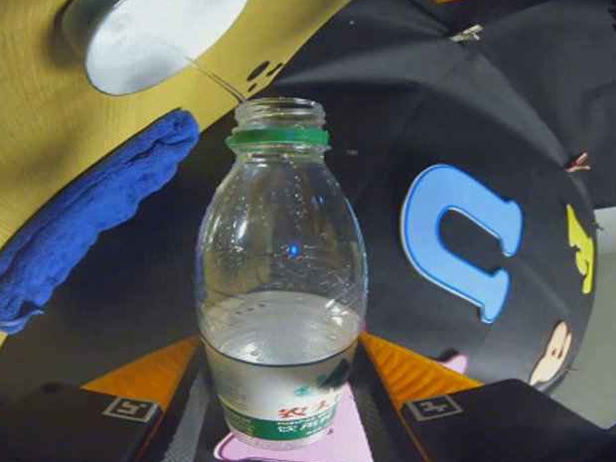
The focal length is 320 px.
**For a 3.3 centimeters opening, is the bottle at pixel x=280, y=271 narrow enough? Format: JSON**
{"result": false}

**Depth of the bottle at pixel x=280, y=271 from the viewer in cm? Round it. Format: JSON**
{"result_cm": 10}

